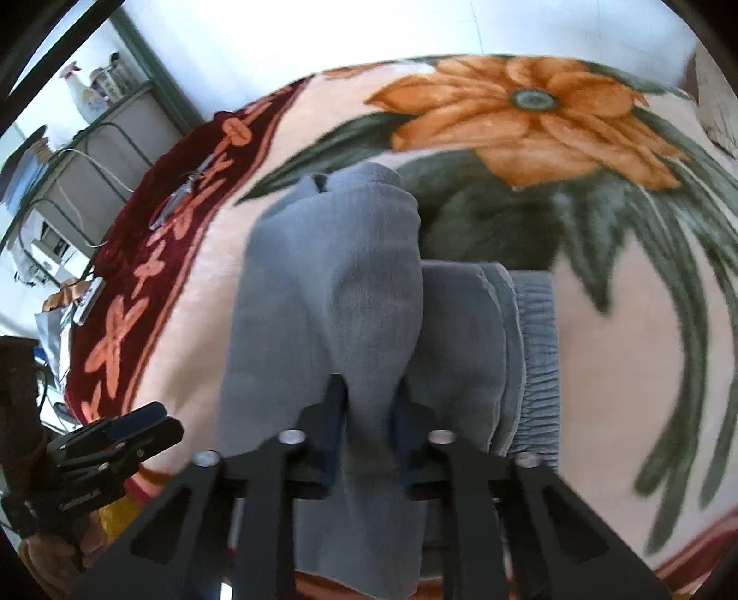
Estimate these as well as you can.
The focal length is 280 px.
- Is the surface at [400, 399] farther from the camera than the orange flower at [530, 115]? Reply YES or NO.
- NO.
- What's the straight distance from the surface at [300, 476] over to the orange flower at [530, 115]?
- Approximately 42.8 centimeters.
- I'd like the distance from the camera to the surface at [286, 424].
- It's 12.2 centimeters away.
